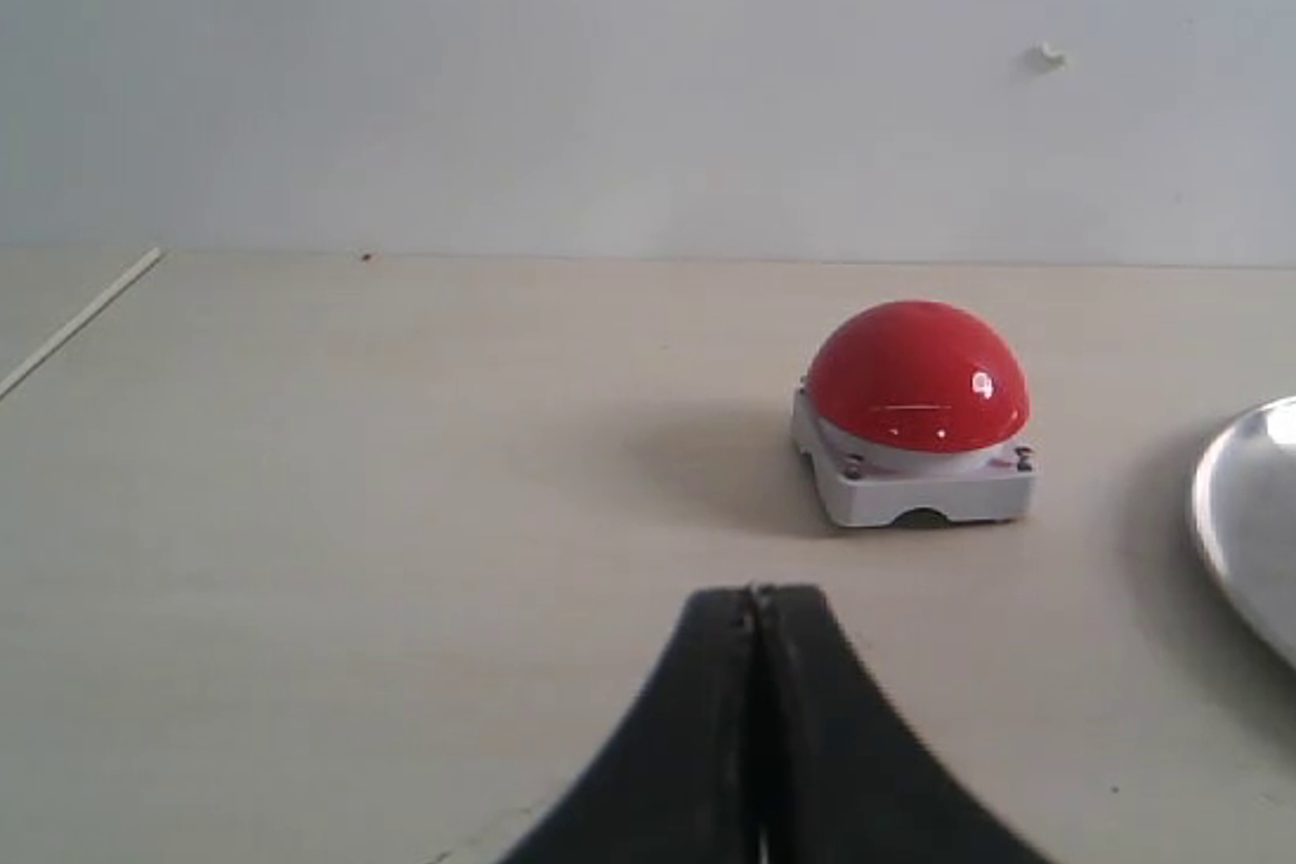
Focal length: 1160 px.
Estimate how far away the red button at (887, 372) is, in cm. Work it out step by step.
Physical size ~ 8.8 cm
Opposite edges: (810, 366), (1026, 385)
Size in the image = sqrt((1026 - 810)**2 + (385 - 366)**2) = 217 px
Distance = focal length * physical size / size in the image = 1160 * 8.8 / 217 = 47.0 cm
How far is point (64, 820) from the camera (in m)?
0.343
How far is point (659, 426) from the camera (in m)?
0.537
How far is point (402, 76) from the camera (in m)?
0.653
